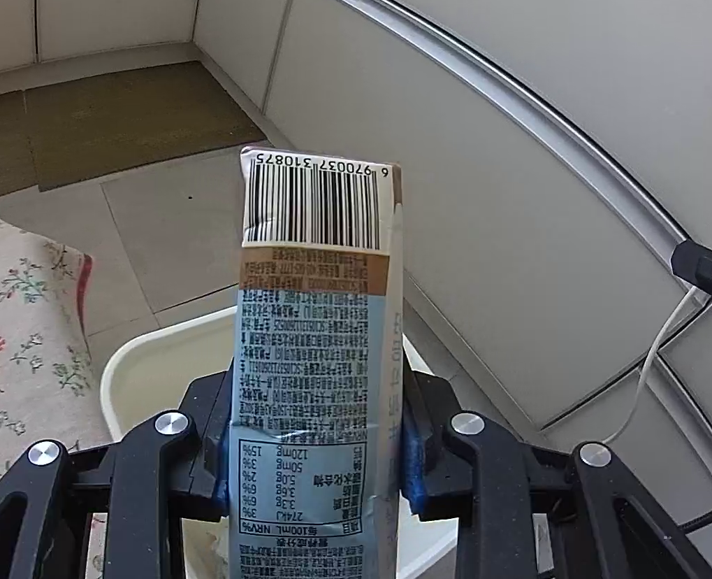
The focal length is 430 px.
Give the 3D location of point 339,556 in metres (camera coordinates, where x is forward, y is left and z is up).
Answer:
(0.073, 0.002, -0.053)

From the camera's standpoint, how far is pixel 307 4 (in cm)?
57.1

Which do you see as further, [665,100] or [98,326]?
[98,326]

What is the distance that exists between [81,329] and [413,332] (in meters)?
0.49

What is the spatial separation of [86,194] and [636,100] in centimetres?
79.8

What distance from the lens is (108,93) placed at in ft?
2.62

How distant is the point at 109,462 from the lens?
2.71 inches

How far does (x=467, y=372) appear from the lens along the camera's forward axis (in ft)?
2.19

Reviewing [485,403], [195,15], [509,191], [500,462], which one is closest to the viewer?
[500,462]

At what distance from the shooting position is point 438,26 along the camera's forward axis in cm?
43.3

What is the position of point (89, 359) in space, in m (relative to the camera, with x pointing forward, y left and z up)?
(0.279, 0.199, -0.059)

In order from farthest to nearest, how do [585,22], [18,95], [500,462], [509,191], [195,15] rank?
[195,15], [18,95], [509,191], [585,22], [500,462]

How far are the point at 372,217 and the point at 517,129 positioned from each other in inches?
16.06

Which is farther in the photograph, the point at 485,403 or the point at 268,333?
the point at 485,403

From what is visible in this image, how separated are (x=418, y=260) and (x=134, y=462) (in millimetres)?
563

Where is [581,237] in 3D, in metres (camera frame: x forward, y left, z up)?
(0.409, -0.239, 0.048)

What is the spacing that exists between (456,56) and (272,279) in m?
0.47

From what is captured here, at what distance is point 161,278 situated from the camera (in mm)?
595

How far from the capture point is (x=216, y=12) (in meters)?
0.77

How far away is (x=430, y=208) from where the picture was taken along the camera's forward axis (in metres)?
0.56

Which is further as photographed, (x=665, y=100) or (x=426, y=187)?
(x=426, y=187)

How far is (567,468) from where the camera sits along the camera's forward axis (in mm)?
72

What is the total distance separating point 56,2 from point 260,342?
991mm
